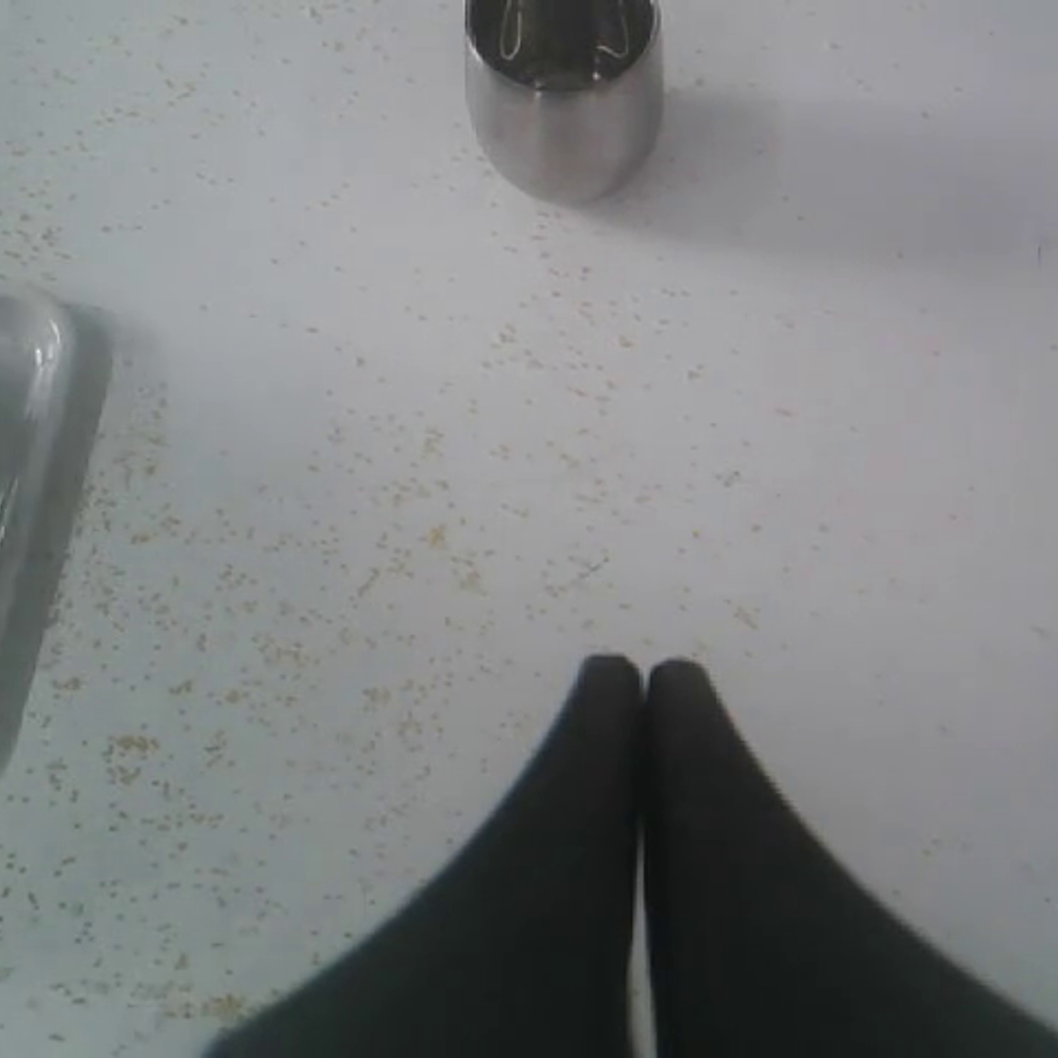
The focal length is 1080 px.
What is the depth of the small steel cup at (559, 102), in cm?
41.2
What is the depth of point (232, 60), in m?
0.48
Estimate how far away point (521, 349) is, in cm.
43.3
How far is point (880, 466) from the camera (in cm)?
42.0
